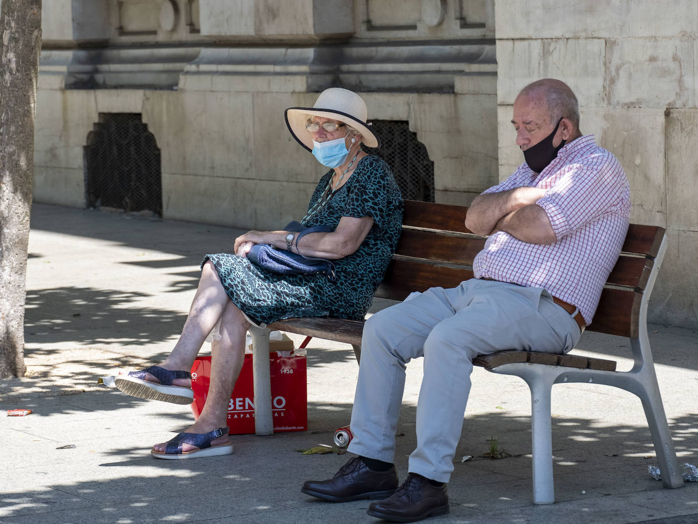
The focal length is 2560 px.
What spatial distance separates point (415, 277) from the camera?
1083 centimetres

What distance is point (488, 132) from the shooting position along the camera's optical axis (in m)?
20.7

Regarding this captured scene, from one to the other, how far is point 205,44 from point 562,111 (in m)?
17.8

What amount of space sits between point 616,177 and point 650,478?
110cm

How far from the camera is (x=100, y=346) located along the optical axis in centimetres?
1456

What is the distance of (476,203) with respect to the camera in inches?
373

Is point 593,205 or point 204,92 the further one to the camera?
point 204,92

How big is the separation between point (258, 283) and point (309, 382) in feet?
8.47

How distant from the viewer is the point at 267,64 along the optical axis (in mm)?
24361

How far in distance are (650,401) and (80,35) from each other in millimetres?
20984

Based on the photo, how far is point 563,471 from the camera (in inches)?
373

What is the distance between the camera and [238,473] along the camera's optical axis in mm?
9610

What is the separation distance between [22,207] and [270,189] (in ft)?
39.3

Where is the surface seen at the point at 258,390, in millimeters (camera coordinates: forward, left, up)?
(10782, 382, -540)

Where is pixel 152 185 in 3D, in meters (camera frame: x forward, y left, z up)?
(28.49, 2.18, 0.85)

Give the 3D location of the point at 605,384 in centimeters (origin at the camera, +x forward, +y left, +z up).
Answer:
(889, -89, -42)

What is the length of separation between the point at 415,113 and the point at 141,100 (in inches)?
252

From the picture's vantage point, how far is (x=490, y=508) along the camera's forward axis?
8.57 metres

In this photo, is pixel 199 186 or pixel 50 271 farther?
pixel 199 186

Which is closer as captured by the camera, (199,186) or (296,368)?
(296,368)

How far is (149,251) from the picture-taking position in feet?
73.8

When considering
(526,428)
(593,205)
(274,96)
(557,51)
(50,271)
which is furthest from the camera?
(274,96)

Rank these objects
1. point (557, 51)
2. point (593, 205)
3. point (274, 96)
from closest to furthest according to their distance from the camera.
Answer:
point (593, 205)
point (557, 51)
point (274, 96)
